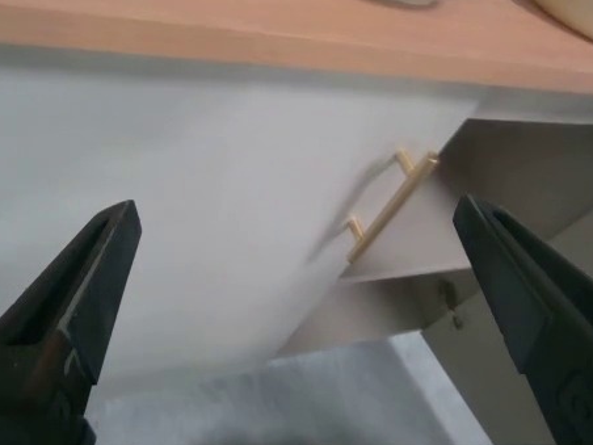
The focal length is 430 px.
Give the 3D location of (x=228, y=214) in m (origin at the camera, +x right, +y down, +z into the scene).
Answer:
(-0.056, -0.007, 0.351)

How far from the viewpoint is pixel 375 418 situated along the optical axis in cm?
92.4

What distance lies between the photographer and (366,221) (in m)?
0.429

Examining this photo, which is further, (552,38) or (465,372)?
(465,372)

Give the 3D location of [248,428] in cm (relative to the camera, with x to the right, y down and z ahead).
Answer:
(-9.4, 40.2, 82.1)

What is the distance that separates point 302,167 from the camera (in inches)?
13.05

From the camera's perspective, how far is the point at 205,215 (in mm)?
343

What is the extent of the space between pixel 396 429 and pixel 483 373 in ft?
0.762

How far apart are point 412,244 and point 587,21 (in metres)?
0.401

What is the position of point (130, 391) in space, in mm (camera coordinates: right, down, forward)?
(-277, 283, 691)

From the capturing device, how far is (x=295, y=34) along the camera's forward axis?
7.35 inches

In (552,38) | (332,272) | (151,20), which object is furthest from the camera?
(332,272)

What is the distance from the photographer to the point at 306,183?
34.9cm

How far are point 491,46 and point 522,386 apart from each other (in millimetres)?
706

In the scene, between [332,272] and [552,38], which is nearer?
[552,38]

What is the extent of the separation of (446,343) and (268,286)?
558 millimetres

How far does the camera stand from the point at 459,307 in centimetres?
85.5

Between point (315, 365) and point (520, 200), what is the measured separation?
1.724 feet

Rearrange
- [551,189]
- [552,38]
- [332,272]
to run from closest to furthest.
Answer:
[552,38] → [332,272] → [551,189]

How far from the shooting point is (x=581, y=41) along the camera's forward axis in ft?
1.032

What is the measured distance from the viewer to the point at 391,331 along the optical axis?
911mm

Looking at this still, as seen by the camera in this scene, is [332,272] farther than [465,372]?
No

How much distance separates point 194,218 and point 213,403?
23.89 inches
